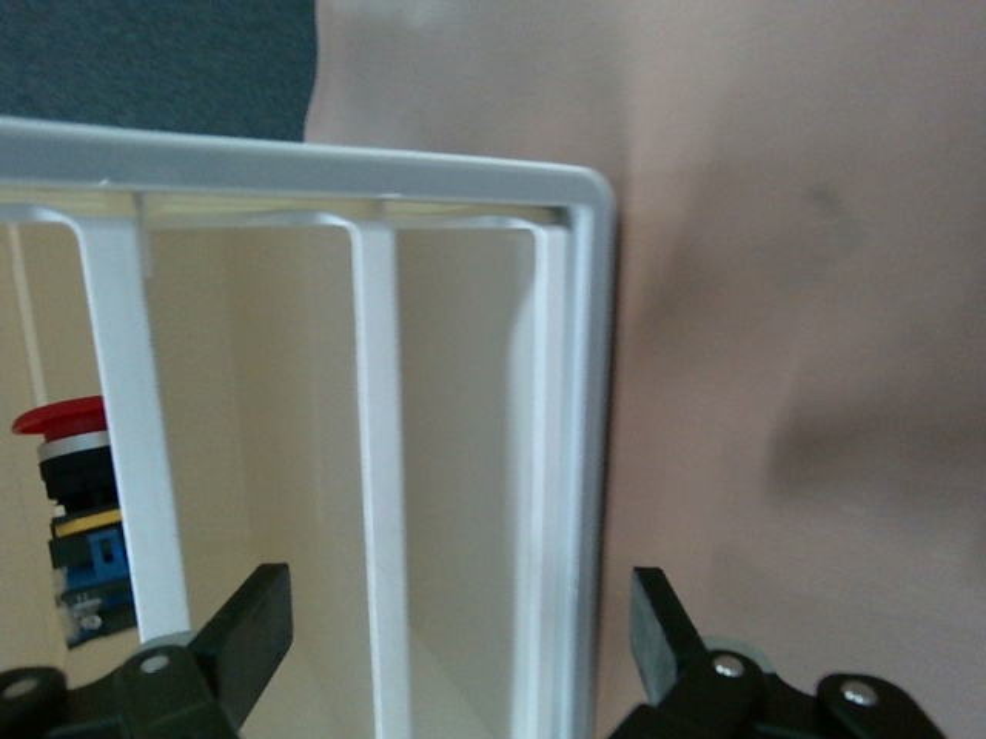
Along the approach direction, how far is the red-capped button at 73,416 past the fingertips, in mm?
34 mm

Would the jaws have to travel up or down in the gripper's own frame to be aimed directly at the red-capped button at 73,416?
up

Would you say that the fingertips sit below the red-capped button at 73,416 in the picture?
yes

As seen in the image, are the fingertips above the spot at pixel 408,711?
yes

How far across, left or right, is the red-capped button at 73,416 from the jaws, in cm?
13.0 cm left

